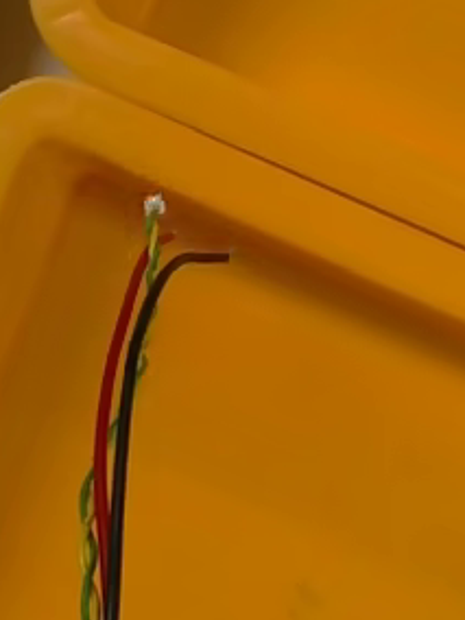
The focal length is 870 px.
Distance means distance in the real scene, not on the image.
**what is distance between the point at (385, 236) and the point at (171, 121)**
Straight-line distance, the point at (385, 236) to the point at (171, 121): 0.059 m.

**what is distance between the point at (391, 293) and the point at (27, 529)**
Straight-line distance, the point at (391, 293) to the point at (27, 529): 0.153 m.

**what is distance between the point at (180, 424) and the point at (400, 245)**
Straight-line distance, the point at (180, 424) to the point at (400, 245): 0.104 m.

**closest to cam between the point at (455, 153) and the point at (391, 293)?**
Looking at the point at (455, 153) and the point at (391, 293), the camera sits closer to the point at (391, 293).

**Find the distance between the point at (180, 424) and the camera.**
The scene depth at the point at (180, 424) is 0.288 m.

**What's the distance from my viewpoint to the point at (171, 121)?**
The point at (171, 121) sits 0.215 m from the camera.

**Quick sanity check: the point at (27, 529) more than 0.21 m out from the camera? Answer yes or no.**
Yes

